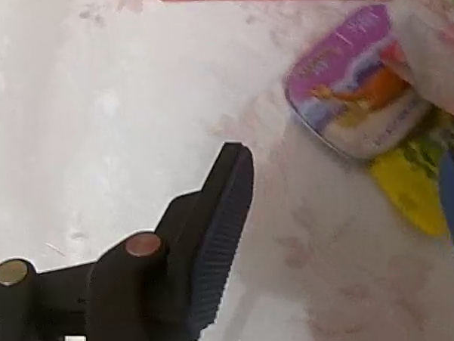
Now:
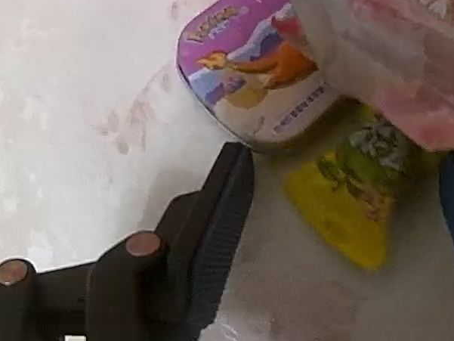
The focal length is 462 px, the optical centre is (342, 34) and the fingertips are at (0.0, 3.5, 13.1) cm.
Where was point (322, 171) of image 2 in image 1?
[406, 155]
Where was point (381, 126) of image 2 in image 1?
out of view
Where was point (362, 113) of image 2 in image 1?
[441, 118]
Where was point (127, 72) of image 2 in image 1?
[235, 86]
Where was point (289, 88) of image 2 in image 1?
[383, 111]
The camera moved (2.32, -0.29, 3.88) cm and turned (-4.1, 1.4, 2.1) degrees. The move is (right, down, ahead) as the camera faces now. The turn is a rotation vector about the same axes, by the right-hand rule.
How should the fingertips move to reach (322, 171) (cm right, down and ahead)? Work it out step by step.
Same point in image 1: (406, 155)
Lens distortion: small
With the camera's turn undone = (406, 155) rotated by (4.1, -1.4, -2.1) degrees = (397, 118)
Shift in x = 397 - 322 = 75 px
Pixels from centre = 397 - 342 = 55 px
Depth = (focal length * move right - pixels from centre * move ahead) / shift = (462 * 2.32 - 55 * 3.88) / 75 = (1071.84 - 213.4) / 75 = 858.44 / 75 = 11.4 cm
Right of the camera = (x - centre x) * depth / focal length = (322 - 342) * 11.4 / 462 = -0.5 cm
Down from the camera = (y - centre y) * depth / focal length = (171 - 34) * 11.4 / 462 = 3.4 cm
From the fingertips = (right, down, depth) - fingertips = (-0.5, 3.4, 11.4) - (0.0, 3.5, 13.1) = (-0.5, -0.1, -1.7) cm
If I closed now, would that point be between the fingertips? yes
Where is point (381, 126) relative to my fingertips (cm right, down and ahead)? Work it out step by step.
Same point in image 1: out of view, so can't triangulate
Depth by eye: about 11.9 cm
Right of the camera = (x - centre x) * depth / focal length = (381 - 342) * 11.9 / 462 = 1.0 cm
Down from the camera = (y - centre y) * depth / focal length = (126 - 34) * 11.9 / 462 = 2.4 cm
From the fingertips = (right, down, depth) - fingertips = (1.0, 2.4, 11.9) - (0.0, 3.5, 13.1) = (1.0, -1.1, -1.2) cm
If I closed now, would that point be between the fingertips? maybe
